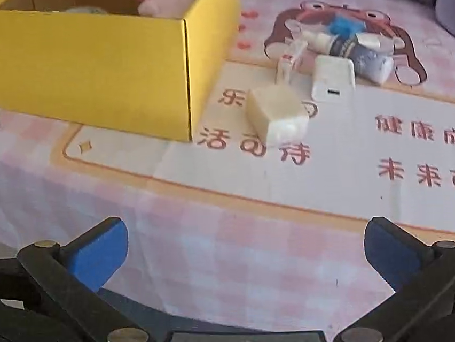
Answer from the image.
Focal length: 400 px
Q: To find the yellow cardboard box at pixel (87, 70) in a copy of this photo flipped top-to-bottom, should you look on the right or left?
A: left
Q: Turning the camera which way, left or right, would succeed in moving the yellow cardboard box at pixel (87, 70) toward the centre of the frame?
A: left
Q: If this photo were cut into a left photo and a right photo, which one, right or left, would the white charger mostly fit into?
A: right
